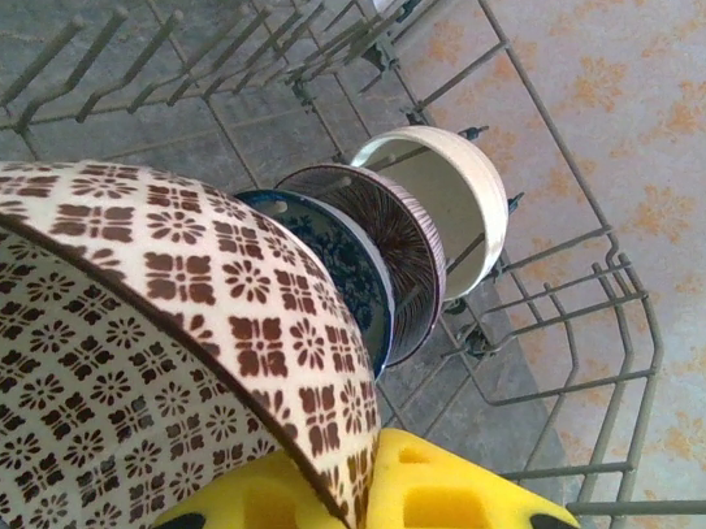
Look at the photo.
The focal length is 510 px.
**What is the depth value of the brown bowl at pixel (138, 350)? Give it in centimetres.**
14.3 cm

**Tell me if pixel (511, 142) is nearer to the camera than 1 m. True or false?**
True

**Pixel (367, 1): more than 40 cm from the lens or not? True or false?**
True

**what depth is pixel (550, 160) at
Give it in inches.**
21.0 in

